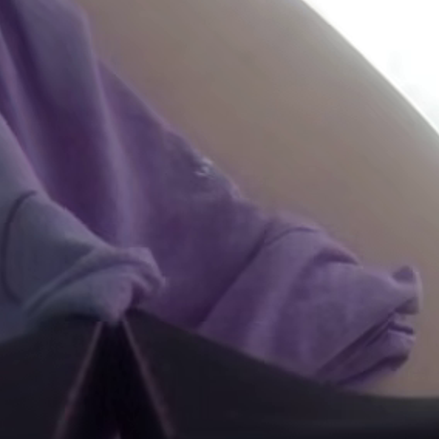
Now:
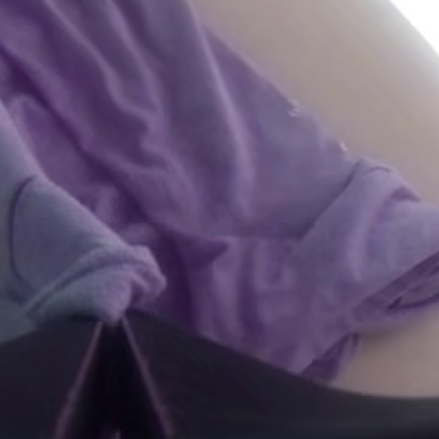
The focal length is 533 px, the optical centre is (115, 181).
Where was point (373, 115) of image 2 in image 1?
[301, 152]
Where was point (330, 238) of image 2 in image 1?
[233, 327]
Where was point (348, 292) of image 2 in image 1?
hidden
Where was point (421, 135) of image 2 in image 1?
[361, 167]
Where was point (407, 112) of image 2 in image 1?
[343, 142]
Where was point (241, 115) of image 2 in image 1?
[135, 179]
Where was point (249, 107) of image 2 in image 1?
[145, 167]
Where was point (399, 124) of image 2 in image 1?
[333, 158]
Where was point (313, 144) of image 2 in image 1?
[220, 204]
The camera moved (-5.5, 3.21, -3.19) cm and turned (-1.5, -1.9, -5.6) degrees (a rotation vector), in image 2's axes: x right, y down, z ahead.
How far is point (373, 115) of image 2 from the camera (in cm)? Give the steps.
Match in image 1: (301, 152)
Lens distortion: too large to triangulate
Estimated depth ~ 34.0 cm
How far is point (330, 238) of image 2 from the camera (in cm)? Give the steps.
Match in image 1: (233, 327)
Lens distortion: too large to triangulate
Estimated depth ~ 24.5 cm
